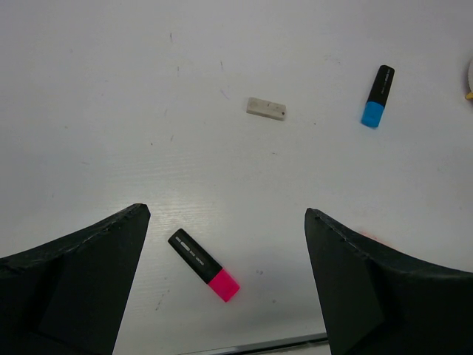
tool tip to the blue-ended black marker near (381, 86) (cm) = 39.1
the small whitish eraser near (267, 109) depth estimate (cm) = 41.0
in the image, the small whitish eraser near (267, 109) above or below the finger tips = above
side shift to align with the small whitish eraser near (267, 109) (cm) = right: 4.7
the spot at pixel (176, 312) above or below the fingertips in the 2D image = below
